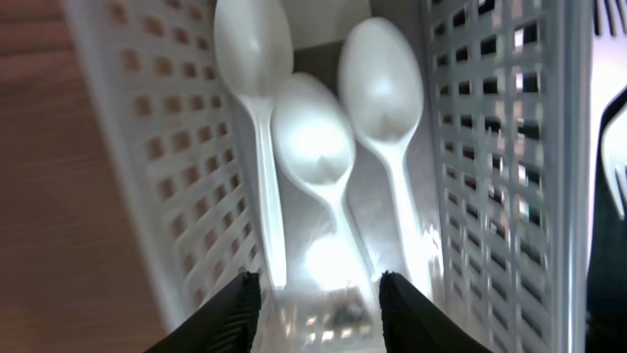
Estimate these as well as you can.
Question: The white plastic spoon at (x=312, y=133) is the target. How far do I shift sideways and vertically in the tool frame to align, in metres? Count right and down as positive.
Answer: (-0.001, -0.025)

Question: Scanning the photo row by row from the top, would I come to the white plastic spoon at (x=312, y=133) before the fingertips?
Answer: yes

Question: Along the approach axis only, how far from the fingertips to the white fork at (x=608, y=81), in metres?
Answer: 0.090

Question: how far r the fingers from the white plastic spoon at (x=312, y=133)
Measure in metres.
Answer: 0.077

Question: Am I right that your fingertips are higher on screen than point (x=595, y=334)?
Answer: yes

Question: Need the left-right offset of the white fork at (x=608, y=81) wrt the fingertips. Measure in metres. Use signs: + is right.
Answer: +0.145

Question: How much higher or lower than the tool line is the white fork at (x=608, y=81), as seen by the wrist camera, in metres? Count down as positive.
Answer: -0.046

